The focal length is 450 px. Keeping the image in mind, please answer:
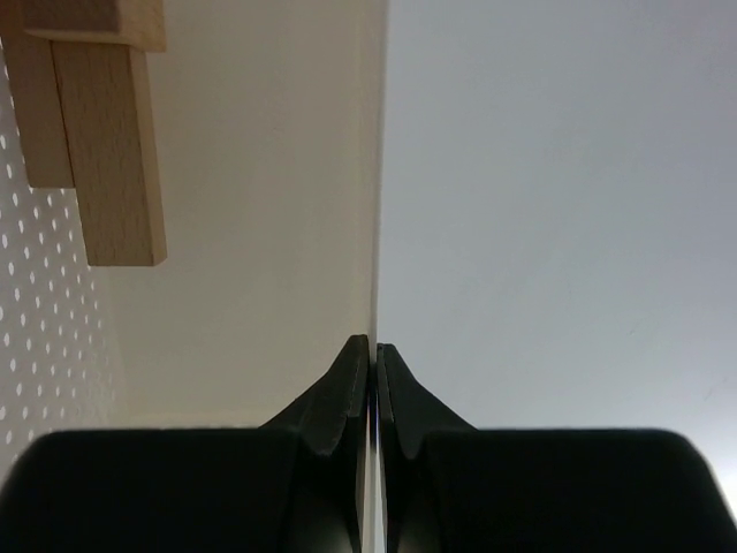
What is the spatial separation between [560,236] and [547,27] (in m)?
0.294

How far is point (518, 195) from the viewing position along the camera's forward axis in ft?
2.236

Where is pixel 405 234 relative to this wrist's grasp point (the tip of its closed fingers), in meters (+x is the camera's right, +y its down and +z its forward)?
(0.048, -0.096, 0.562)

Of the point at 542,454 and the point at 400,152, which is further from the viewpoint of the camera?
the point at 400,152

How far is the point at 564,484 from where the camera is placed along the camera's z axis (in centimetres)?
3.1

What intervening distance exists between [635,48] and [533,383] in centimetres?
52.2

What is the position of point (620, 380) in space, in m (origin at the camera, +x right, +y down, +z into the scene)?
(0.424, 0.172, 0.785)

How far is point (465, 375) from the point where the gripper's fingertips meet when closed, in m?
0.664

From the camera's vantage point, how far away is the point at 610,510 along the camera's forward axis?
0.099ft

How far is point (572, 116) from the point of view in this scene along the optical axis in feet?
2.110

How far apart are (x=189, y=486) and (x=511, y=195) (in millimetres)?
702

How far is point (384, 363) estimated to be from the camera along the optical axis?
4.51 inches

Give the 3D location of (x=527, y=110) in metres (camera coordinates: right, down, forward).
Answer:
(0.216, -0.246, 0.644)

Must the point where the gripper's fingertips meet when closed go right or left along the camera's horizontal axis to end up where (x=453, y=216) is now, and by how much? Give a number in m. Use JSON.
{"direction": "right", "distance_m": 0.120}

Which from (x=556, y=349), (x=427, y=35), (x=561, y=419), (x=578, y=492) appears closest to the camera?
(x=578, y=492)

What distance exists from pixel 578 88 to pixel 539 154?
0.102 m

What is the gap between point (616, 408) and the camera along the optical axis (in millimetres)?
806

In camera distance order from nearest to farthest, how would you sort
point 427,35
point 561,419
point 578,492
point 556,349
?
1. point 578,492
2. point 427,35
3. point 556,349
4. point 561,419

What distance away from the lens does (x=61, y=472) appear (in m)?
0.032

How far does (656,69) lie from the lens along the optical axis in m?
0.619

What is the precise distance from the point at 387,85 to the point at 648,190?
415 mm

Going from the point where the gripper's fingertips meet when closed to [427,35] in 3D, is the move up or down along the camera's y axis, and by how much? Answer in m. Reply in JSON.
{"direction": "up", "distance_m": 0.354}

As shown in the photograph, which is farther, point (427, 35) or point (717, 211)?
point (717, 211)

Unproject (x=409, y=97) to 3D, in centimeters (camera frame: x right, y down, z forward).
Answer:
(4.5, -25.9, 63.4)

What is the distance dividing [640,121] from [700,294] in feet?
1.001

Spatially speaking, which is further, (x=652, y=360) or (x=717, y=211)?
(x=652, y=360)

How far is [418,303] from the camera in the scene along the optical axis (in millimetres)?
754
